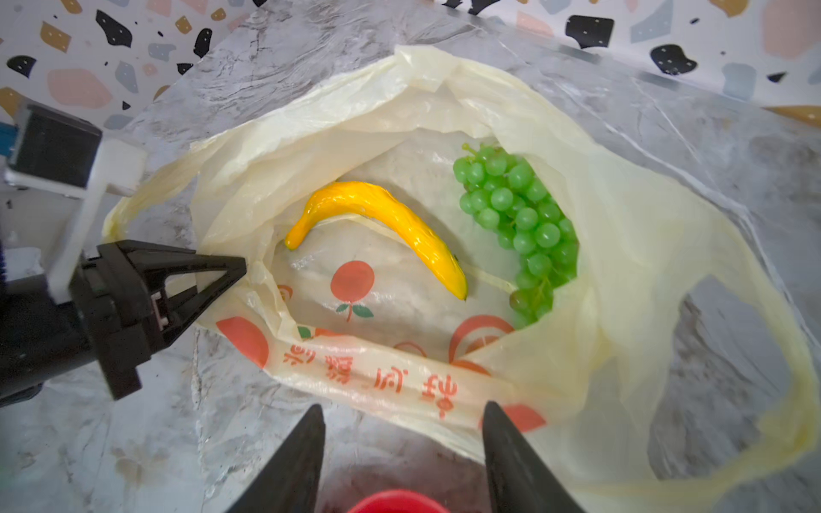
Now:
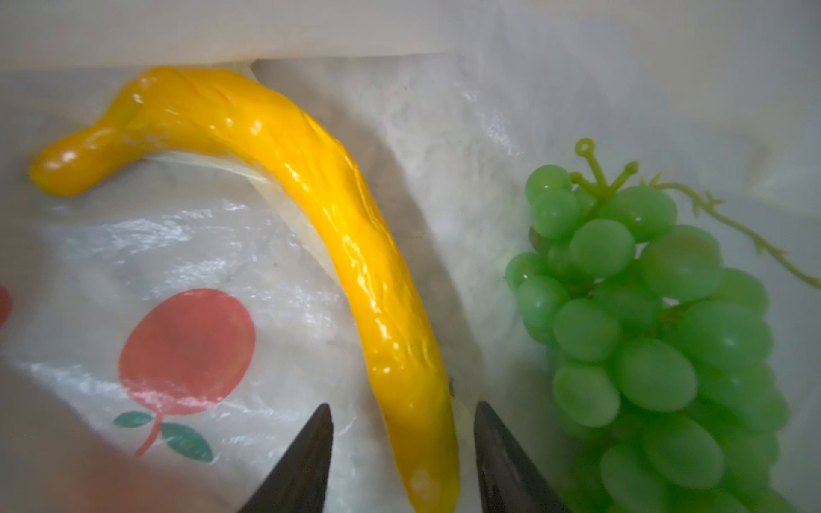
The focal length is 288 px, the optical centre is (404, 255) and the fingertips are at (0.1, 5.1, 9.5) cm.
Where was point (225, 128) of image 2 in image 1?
[341, 199]
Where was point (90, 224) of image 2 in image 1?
[302, 257]
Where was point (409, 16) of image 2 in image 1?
[384, 136]
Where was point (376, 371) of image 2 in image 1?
[429, 263]
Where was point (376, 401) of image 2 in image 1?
[427, 275]
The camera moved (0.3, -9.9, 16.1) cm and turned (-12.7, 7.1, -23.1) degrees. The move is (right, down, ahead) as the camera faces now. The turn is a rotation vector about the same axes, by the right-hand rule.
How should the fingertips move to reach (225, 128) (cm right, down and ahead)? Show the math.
Match in image 1: (341, 199)
Lens distortion: small
Corrected for the turn = (341, 199) rotated by (12.7, -7.1, 23.1) degrees = (341, 96)
Disparity in x = 341 - 225 = 116 px
Pixels from centre = 341 - 404 = -63 px
Depth = (focal length · move right - pixels from centre · move ahead) / disparity = (288 · 0.3 - (-63) · 16.1) / 116 = (86.4 - (-1014.3)) / 116 = 1100.7 / 116 = 9.5 cm
Right of the camera ≈ -5.9 cm
Down from the camera ≈ -3.9 cm
From the fingertips = (right, down, depth) - fingertips = (-5.9, -3.9, 9.5) - (0.1, 5.1, 9.5) = (-6.0, -9.0, 0.0) cm
Is that point where the fingertips would close? no
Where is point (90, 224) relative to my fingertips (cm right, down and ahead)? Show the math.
Match in image 1: (302, 257)
Lens distortion: small
Corrected for the turn = (302, 257) rotated by (12.7, -7.1, 23.1) degrees = (277, 140)
Disparity in x = 277 - 90 = 187 px
Pixels from centre = 277 - 404 = -127 px
Depth = (focal length · move right - pixels from centre · move ahead) / disparity = (288 · 0.3 - (-127) · 16.1) / 187 = (86.4 - (-2044.7)) / 187 = 2131.1 / 187 = 11.4 cm
Right of the camera = (x - centre x) · depth / focal length = (90 - 404) · 11.4 / 288 = -12.4 cm
Down from the camera = (y - centre y) · depth / focal length = (224 - 255) · 11.4 / 288 = -1.2 cm
From the fingertips = (right, down, depth) - fingertips = (-12.4, -1.2, 11.4) - (0.1, 5.1, 9.5) = (-12.5, -6.3, 1.9) cm
Is that point where the fingertips would close? no
